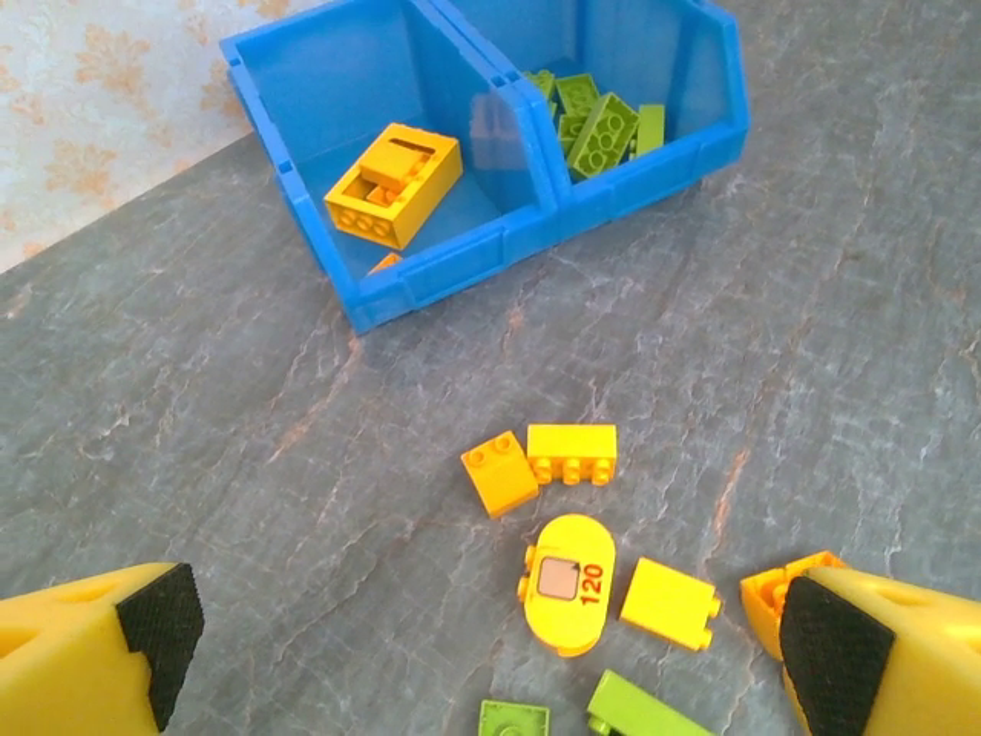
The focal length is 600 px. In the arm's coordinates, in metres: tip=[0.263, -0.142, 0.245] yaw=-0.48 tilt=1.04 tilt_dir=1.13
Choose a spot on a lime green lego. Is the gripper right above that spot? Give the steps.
Lime green lego: at (604, 138)
Where the gripper would land: (530, 708)
Gap right in the picture ≈ 0.075 m
Gap up in the picture ≈ 0.374 m
Picture right, in the arm's axes = (cos(yaw), sin(yaw)) = (cos(-0.48), sin(-0.48)) = (0.887, -0.462)
Picture up, in the arm's axes = (-sin(yaw), cos(yaw)) = (0.462, 0.887)
Move = gap right × picture right + gap up × picture up = 0.075 × (0.887, -0.462) + 0.374 × (0.462, 0.887) = (0.239, 0.297) m
Target = tip + move = (0.263, -0.142) + (0.239, 0.297) = (0.502, 0.155) m
Length of the move = √(0.239² + 0.297²) = 0.381 m
Lined up (within 0.02 m)? 0.381 ≥ 0.02, so no
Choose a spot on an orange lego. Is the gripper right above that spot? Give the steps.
Orange lego: at (498, 468)
Where the gripper would land: (530, 708)
Gap right in the picture ≈ -0.011 m
Gap up in the picture ≈ 0.115 m
Picture right, in the arm's axes = (cos(yaw), sin(yaw)) = (cos(-0.48), sin(-0.48)) = (0.887, -0.462)
Picture up, in the arm's axes = (-sin(yaw), cos(yaw)) = (0.462, 0.887)
Move = gap right × picture right + gap up × picture up = -0.011 × (0.887, -0.462) + 0.115 × (0.462, 0.887) = (0.043, 0.107) m
Target = tip + move = (0.263, -0.142) + (0.043, 0.107) = (0.306, -0.035) m
Length of the move = √(0.043² + 0.107²) = 0.115 m
Lined up (within 0.02 m)? 0.115 ≥ 0.02, so no
